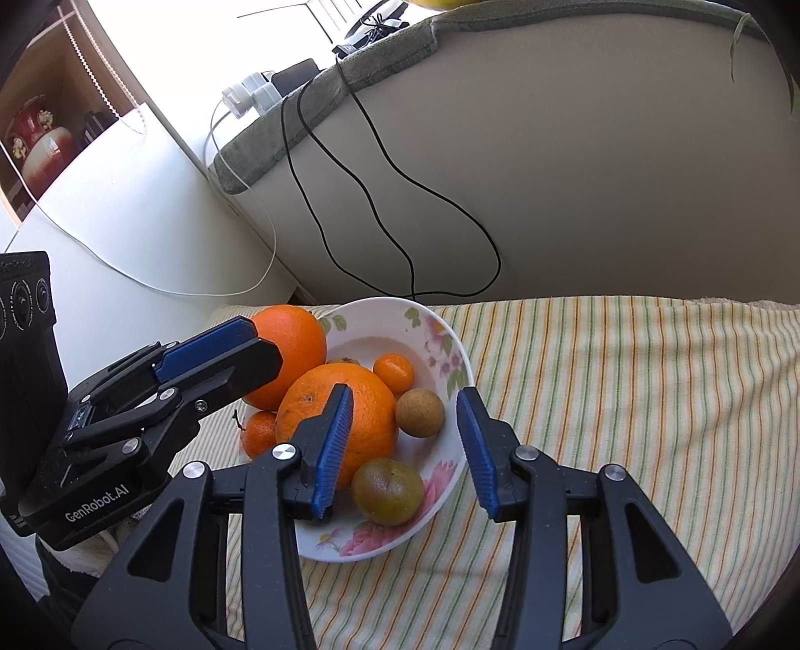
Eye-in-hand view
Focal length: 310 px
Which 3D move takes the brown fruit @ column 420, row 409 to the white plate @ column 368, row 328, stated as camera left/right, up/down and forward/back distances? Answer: 1.3 inches to the left, then 1.4 inches up, then 3.0 inches forward.
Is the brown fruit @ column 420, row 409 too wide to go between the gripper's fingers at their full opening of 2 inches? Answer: No.
